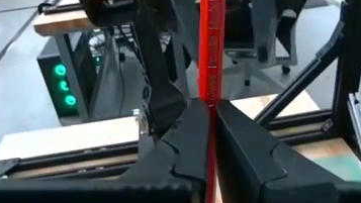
Across and up/down, how far is the red pencil near (213, 6) from where the TCP is pointing (centimeters)? A rough figure will do.
Approximately 0 cm to the left and 4 cm up.
